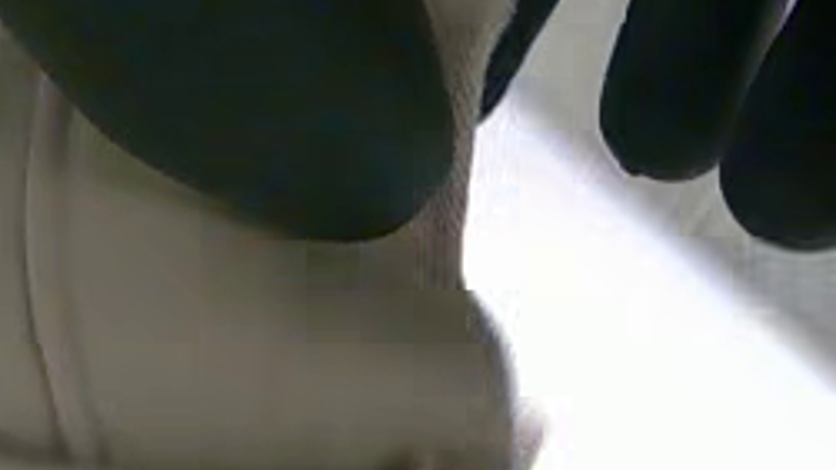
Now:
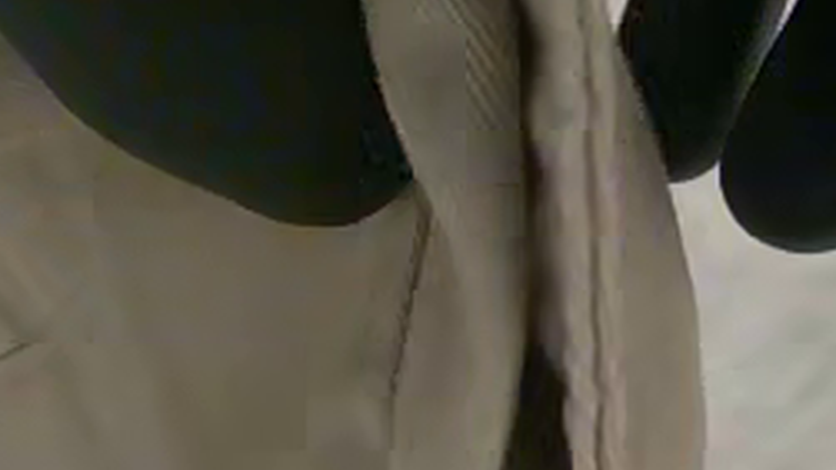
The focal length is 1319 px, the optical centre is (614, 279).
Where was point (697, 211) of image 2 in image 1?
out of view
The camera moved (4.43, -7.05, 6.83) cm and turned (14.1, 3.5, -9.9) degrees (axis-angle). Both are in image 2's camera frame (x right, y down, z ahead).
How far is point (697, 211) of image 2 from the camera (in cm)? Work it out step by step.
In image 1: out of view, so can't triangulate
Depth by eye ≈ 64.4 cm
